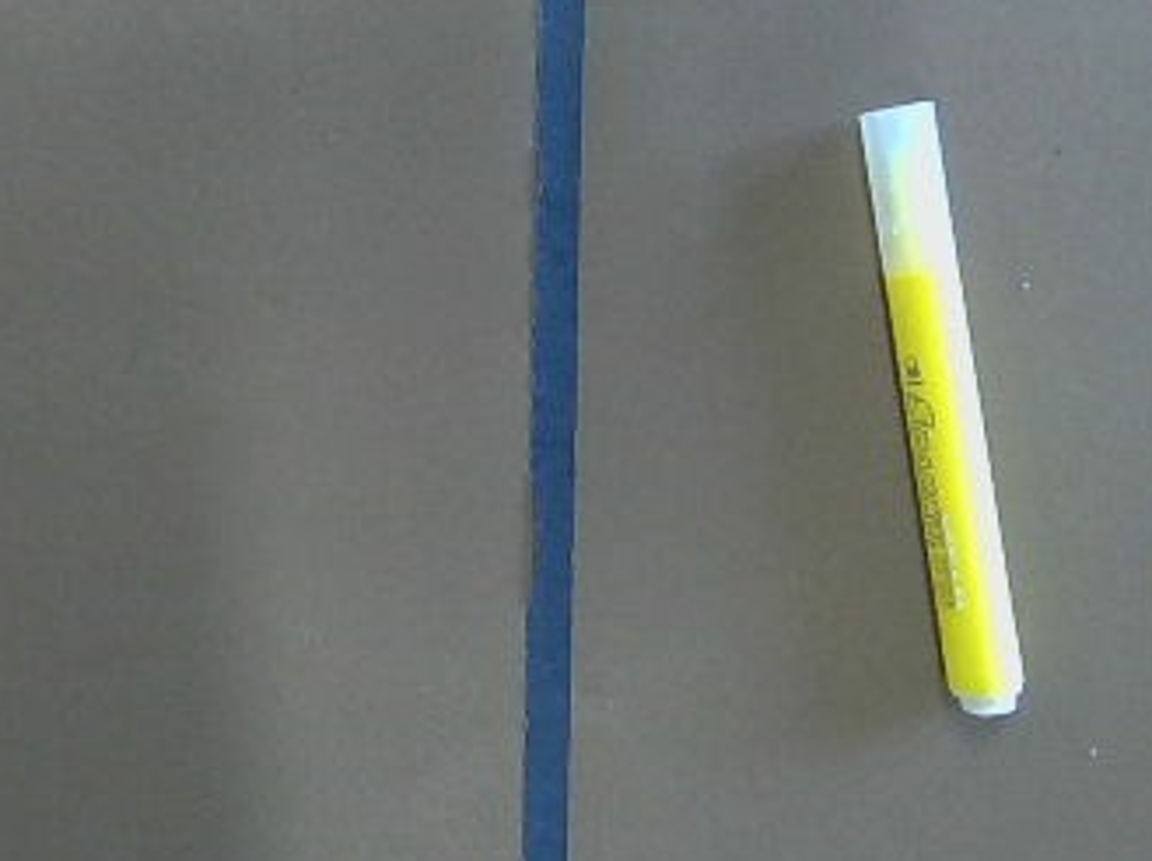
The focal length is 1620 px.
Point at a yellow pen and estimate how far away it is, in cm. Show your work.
Location: (933, 362)
Edge pixels: (895, 109), (989, 715)
Apparent size = sqrt((989 - 895)^2 + (715 - 109)^2) = 613 px
True size ≈ 13.3 cm
Depth = focal length * true size / apparent size = 1620 * 13.3 / 613 = 35.1 cm
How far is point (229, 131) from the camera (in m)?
0.35
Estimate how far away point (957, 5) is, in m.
0.35
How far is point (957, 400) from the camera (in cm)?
34.7
